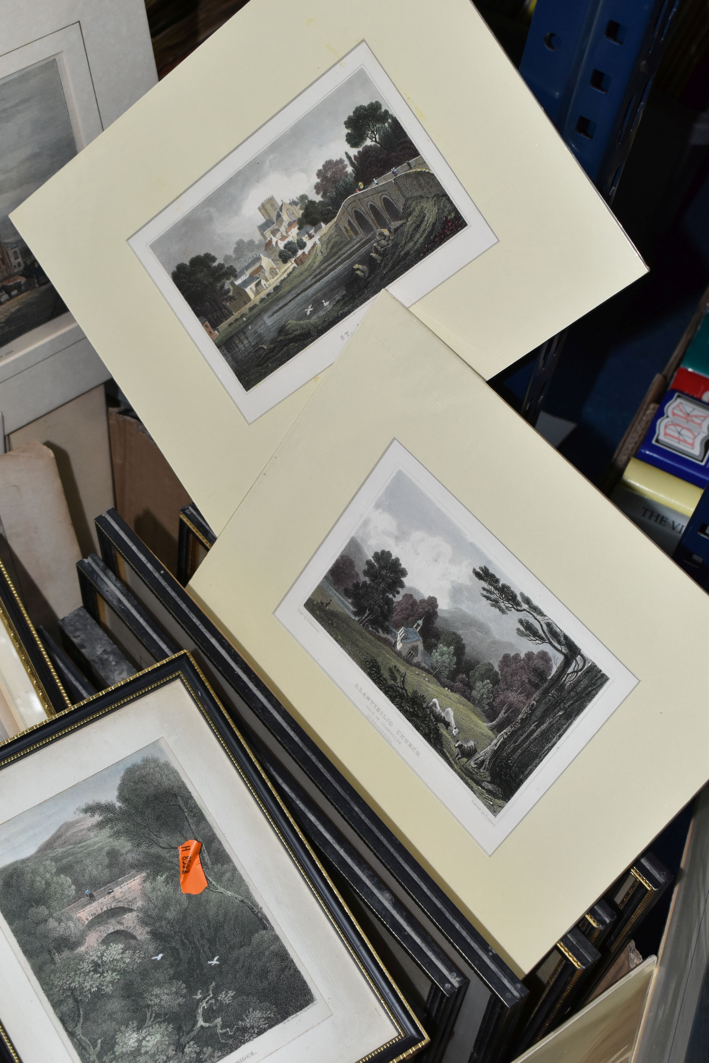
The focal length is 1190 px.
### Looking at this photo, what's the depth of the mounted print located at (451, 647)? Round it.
About 62 centimeters.

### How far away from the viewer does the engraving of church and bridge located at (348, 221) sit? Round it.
Approximately 64 centimeters.

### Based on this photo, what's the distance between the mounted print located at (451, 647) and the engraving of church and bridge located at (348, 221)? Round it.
Straight line: 23 centimeters.

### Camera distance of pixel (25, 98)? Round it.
Close to 67 centimeters.

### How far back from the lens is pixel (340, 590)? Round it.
65 centimeters or so.

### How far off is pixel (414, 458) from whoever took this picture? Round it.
It's about 62 centimeters away.

